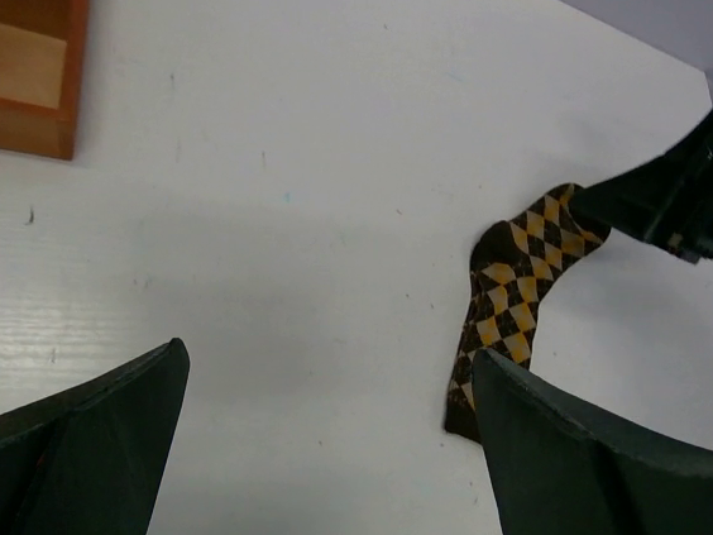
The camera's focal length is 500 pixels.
the argyle sock at (520,257) left/right of gripper - Right.
